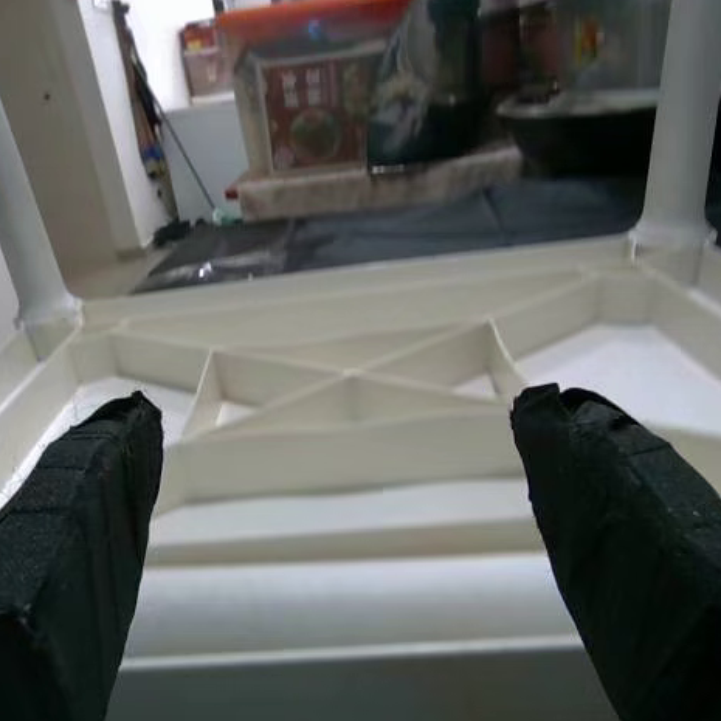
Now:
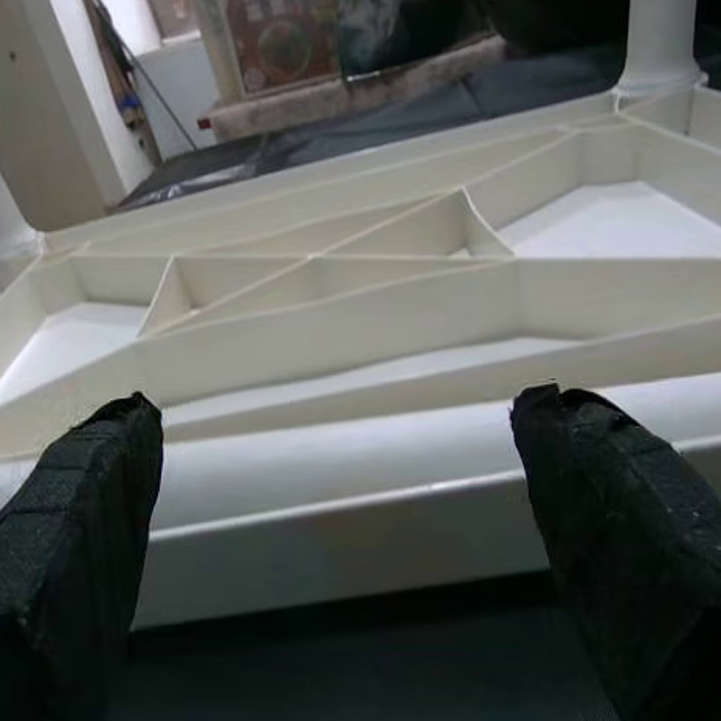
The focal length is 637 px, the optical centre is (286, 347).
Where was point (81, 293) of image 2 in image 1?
[113, 368]
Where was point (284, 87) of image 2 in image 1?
[311, 169]
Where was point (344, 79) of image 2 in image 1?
[370, 170]
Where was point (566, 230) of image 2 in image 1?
[583, 370]
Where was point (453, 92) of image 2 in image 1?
[476, 205]
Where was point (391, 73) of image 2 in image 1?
[414, 170]
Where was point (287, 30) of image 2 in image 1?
[320, 117]
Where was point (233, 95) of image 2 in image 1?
[261, 170]
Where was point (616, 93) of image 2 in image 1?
[632, 239]
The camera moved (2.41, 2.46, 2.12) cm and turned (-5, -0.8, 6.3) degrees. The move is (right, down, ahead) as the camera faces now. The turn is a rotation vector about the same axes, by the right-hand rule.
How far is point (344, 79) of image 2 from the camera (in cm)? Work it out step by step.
In image 1: (370, 170)
Lens distortion: small
Without the rotation = (370, 170) rotated by (5, 0.8, -6.3) degrees = (358, 99)
Disparity in y = 99 - 79 = 20 px
Pixels from centre = 99 - 347 = -248 px
Depth = (focal length · move down - pixels from centre · move ahead) / disparity = (637 · 2.46 - (-248) · 2.12) / 20 = (1567.02 - (-525.76)) / 20 = 2092.78 / 20 = 104.6 cm
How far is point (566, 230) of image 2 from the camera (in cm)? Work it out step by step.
In image 1: (583, 370)
Lens distortion: small
Without the rotation = (583, 370) rotated by (5, 0.8, -6.3) degrees = (592, 281)
Disparity in y = 281 - 230 = 51 px
Pixels from centre = 281 - 347 = -66 px
Depth = (focal length · move down - pixels from centre · move ahead) / disparity = (637 · 2.46 - (-66) · 2.12) / 51 = (1567.02 - (-139.92)) / 51 = 1706.94 / 51 = 33.5 cm
